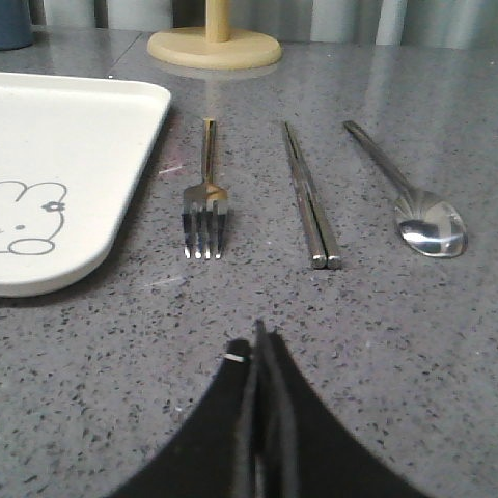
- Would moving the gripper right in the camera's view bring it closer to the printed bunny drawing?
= no
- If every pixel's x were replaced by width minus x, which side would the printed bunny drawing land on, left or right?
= right
